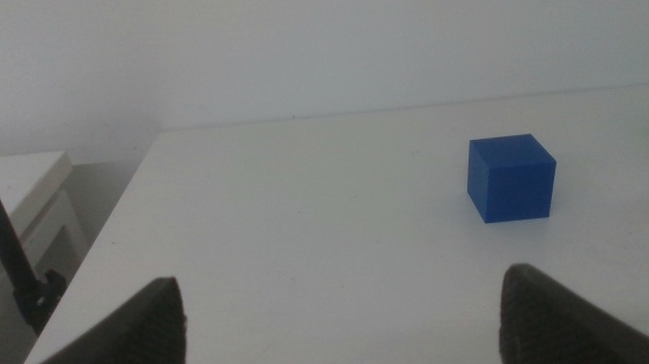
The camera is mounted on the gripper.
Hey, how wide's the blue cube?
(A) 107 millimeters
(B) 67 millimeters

B

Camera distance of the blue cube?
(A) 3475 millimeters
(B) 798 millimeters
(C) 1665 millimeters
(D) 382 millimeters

D

